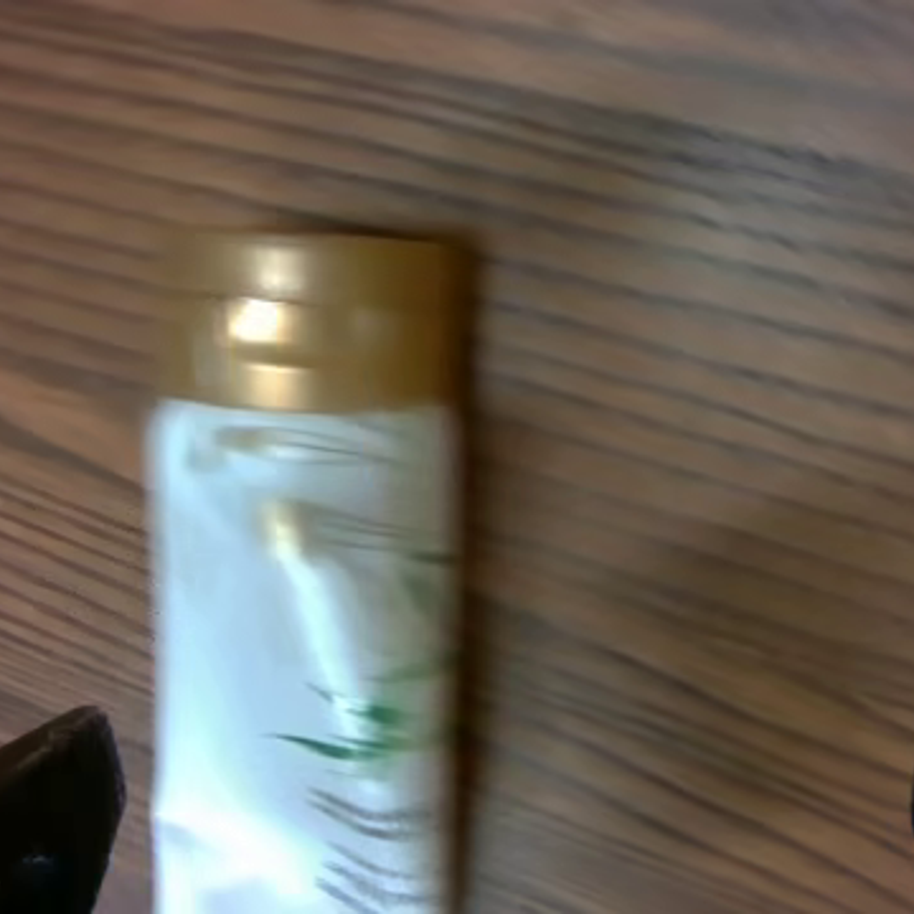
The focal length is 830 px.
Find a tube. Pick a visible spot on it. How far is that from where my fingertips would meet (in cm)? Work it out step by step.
Where the fingertips would meet: at (511, 755), depth ≈ 9.5 cm
Tube: at (303, 468), depth ≈ 13.9 cm
Forward = object depth − fingertip depth = 13.9 − 9.5 = 4.4 cm
Right of the fingertips ≈ -3.5 cm
Down from the fingertips ≈ -3.2 cm
Straight-line distance = √(forward² + right² + down²) = √(4.4² + (-3.5)² + (-3.2)²) = 6.5 cm
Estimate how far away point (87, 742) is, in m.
0.088
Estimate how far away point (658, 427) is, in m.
0.161
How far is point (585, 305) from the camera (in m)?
0.157
